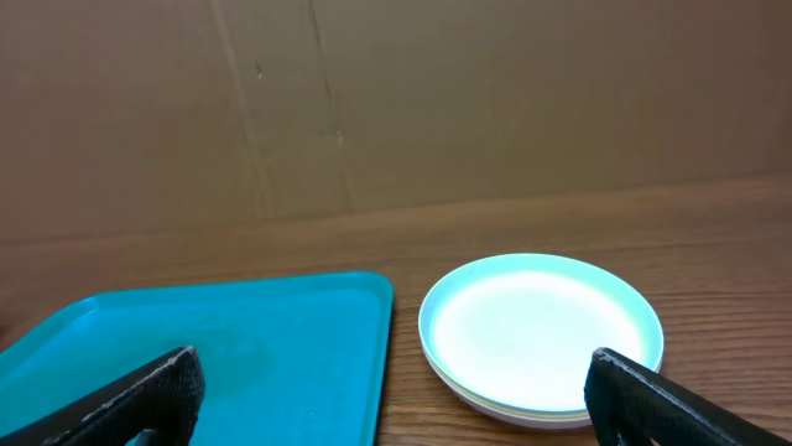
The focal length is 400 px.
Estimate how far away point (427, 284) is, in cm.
43.8
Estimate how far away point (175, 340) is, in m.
0.413
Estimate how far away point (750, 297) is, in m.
0.343
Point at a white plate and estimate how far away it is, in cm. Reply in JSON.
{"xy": [521, 311], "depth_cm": 36.4}
